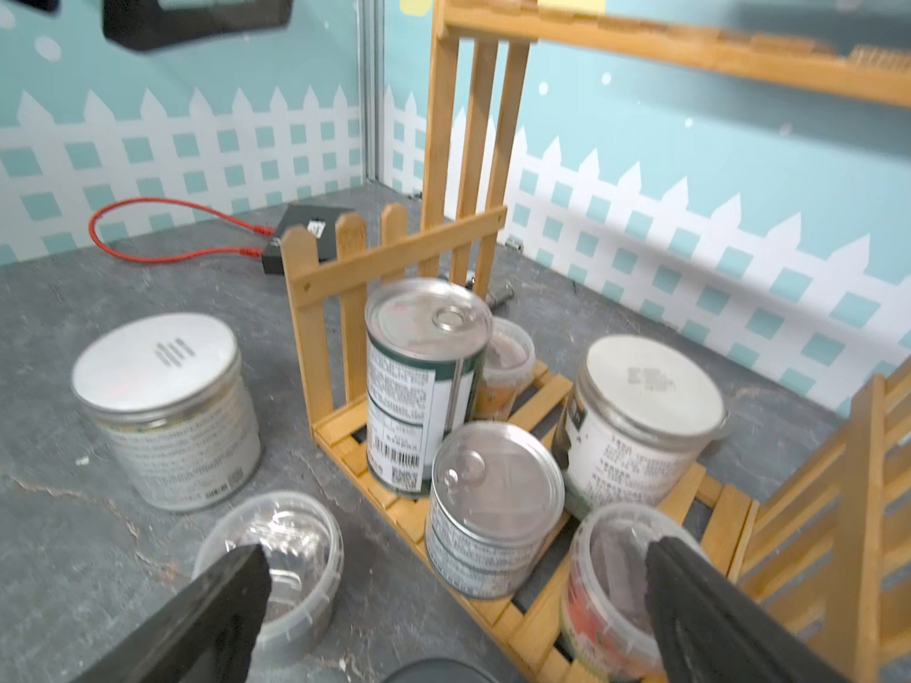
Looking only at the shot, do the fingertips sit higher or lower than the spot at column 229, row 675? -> higher
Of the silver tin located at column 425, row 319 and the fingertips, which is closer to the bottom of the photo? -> the fingertips
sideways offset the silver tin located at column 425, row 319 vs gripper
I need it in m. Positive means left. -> 0.019
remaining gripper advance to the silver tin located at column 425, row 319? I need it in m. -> 0.156
